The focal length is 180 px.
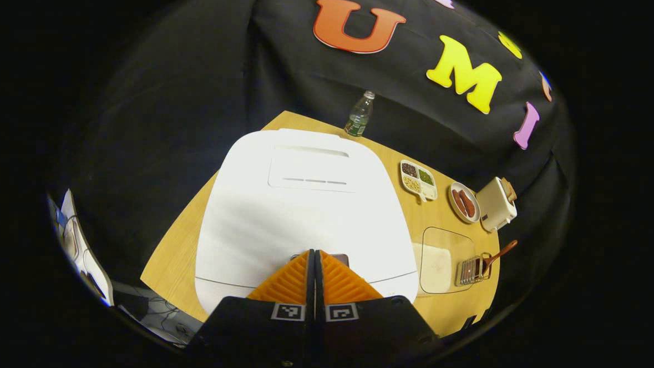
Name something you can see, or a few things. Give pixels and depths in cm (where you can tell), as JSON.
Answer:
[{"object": "holder", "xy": [469, 269]}, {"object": "white rice cooker", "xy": [303, 202], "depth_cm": 19.2}, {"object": "dark button", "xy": [343, 256], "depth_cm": 15.7}, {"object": "water bottle", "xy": [360, 114]}, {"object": "rice container", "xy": [442, 253], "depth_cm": 33.1}]

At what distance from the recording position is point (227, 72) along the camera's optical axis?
1.421 feet

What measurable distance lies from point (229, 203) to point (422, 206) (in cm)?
47.1

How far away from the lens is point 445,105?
483mm

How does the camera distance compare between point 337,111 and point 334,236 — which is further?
point 337,111

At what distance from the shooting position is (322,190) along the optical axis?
20.9 cm

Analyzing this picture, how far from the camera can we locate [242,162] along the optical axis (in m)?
0.207

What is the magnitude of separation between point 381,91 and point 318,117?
0.263 metres

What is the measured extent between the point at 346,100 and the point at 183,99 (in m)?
0.571

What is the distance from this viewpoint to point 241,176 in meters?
0.192

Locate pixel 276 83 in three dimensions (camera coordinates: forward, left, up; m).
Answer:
(0.547, 0.185, 0.430)

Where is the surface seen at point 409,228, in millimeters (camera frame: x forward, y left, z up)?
(382, -200, -121)

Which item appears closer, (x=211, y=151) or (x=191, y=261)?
(x=191, y=261)

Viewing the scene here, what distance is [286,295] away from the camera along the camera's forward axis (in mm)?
82

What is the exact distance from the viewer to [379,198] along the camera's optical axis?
220 mm

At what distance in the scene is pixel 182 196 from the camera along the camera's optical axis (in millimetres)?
601

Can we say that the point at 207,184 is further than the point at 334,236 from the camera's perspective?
Yes

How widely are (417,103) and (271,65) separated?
555 millimetres
